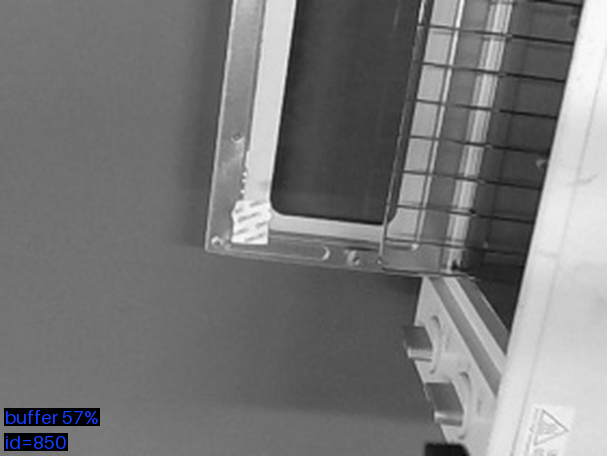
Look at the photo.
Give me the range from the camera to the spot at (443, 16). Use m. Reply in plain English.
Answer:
The spot at (443, 16) is at a depth of 0.541 m.
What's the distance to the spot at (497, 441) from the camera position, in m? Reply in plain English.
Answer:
The z-distance from the camera to the spot at (497, 441) is 0.442 m.
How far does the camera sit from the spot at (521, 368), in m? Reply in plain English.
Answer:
Seen from the camera, the spot at (521, 368) lies at a depth of 0.429 m.
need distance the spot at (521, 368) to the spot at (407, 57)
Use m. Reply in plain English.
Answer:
The distance from the spot at (521, 368) to the spot at (407, 57) is 0.247 m.
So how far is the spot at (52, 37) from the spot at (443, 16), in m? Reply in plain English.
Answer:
The straight-line distance between the spot at (52, 37) and the spot at (443, 16) is 0.262 m.
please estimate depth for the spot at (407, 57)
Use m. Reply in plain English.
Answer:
Seen from the camera, the spot at (407, 57) lies at a depth of 0.584 m.
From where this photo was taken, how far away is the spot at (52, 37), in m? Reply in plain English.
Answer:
In camera coordinates, the spot at (52, 37) has a depth of 0.548 m.
